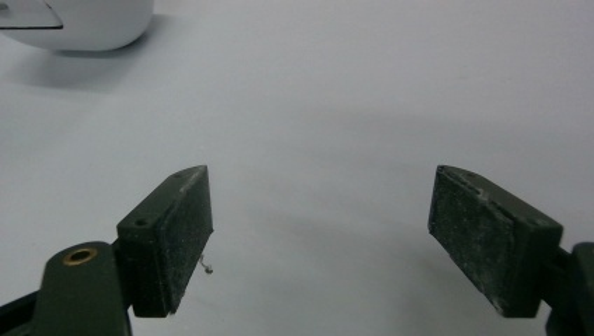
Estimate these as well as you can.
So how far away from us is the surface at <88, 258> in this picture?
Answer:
0.063 metres
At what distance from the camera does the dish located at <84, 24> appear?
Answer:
0.195 metres
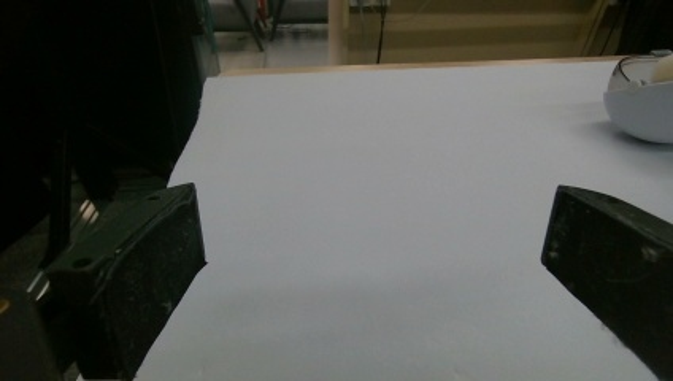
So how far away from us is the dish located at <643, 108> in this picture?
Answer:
0.252 metres
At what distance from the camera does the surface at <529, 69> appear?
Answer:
0.437 metres
